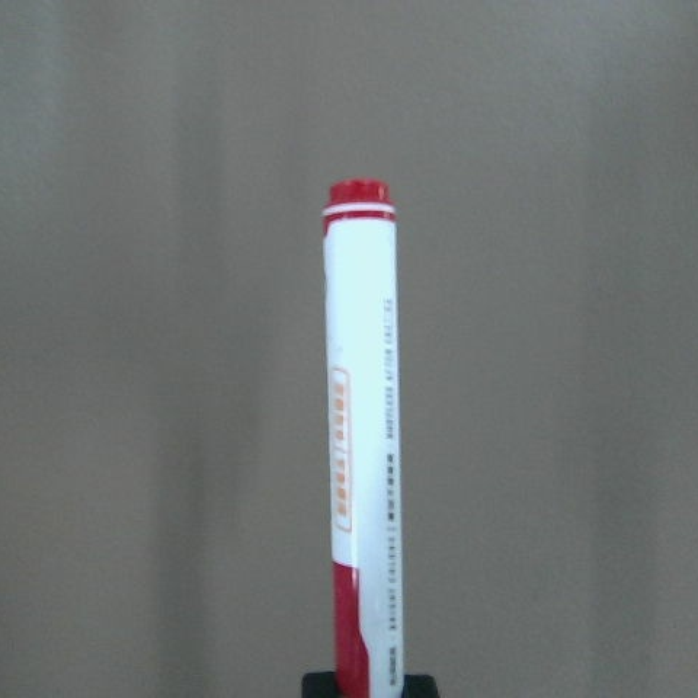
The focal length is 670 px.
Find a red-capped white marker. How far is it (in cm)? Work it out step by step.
Location: (359, 258)
Edge pixels: (330, 439), (398, 437)
Size in the image = √((398 − 330)² + (439 − 437)²) = 68 px
Real size ≈ 1.3 cm
Depth = focal length × real size ÷ size in the image = 670 × 1.3 ÷ 68 = 12.8 cm
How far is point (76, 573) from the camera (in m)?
0.245
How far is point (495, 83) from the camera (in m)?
0.265
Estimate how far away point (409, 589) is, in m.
0.247
